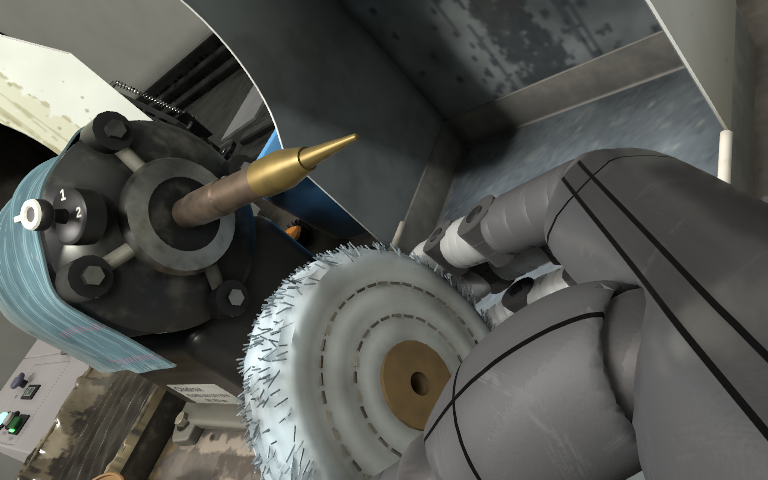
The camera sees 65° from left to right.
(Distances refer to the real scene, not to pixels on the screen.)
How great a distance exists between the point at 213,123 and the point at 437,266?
117.2 cm

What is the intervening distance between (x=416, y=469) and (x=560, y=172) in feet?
0.211

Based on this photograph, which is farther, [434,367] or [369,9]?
[369,9]

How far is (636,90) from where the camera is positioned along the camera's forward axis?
1.160 ft

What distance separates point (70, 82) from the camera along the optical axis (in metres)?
0.482

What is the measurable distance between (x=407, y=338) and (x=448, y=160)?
0.290m

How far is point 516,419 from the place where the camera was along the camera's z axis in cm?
7.7

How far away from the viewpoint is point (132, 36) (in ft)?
5.809

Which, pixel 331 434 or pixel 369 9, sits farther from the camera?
pixel 369 9

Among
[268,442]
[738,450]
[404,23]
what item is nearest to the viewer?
[738,450]

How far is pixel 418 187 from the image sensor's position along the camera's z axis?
40.2 centimetres

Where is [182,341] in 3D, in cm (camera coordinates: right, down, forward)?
(-11.6, 5.8, 34.9)

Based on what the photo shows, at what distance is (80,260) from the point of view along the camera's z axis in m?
0.289

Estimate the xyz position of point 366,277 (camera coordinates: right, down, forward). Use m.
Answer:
(-0.004, 0.009, 0.153)

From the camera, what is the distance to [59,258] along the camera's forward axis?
29.6 centimetres

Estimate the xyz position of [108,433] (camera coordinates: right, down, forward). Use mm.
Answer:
(-252, 177, 553)

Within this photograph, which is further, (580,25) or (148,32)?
(148,32)

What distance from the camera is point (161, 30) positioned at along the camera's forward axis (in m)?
1.709

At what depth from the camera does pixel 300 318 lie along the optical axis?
13.5cm

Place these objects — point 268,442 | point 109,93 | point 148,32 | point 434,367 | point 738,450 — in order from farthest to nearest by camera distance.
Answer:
point 148,32 → point 109,93 → point 434,367 → point 268,442 → point 738,450

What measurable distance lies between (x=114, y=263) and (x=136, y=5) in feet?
5.270

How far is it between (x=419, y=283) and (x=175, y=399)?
39.4 centimetres
